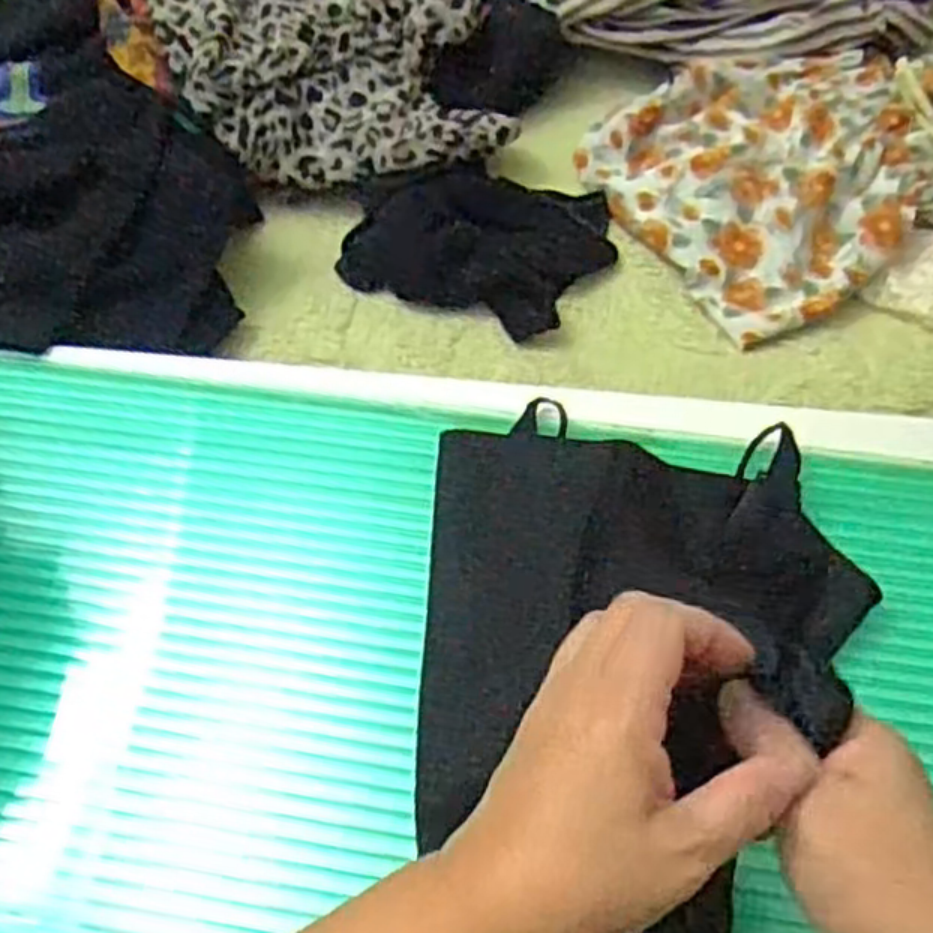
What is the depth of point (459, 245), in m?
0.708
